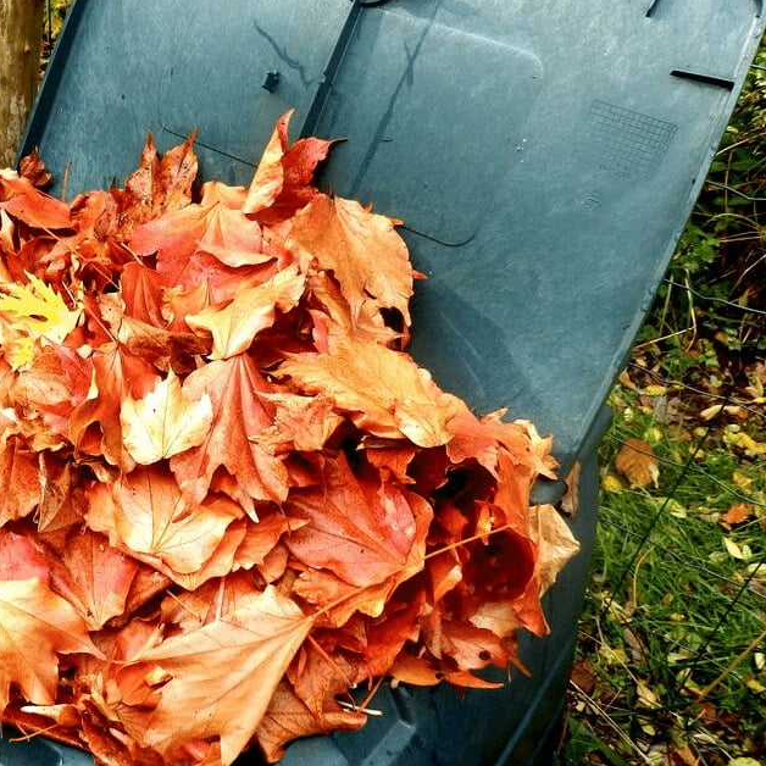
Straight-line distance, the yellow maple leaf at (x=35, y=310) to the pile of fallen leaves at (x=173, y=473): 0.267 m.
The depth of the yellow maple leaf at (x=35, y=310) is 1.361 m.
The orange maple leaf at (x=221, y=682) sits 1.104 m from the camera.
